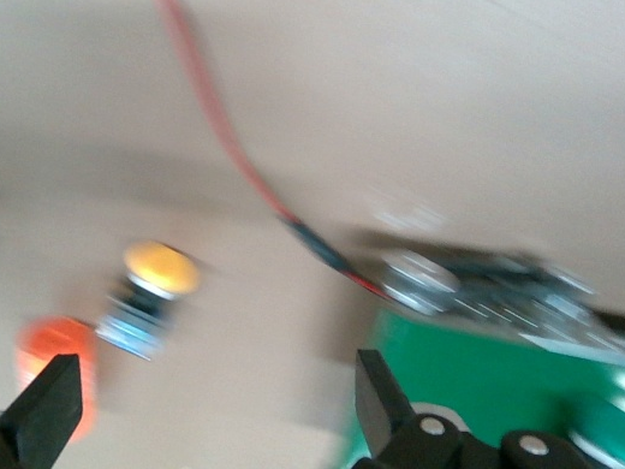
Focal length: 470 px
Length of the yellow button at pixel (152, 261) (longest side)? Answer in cm.
Answer:
5.8 cm
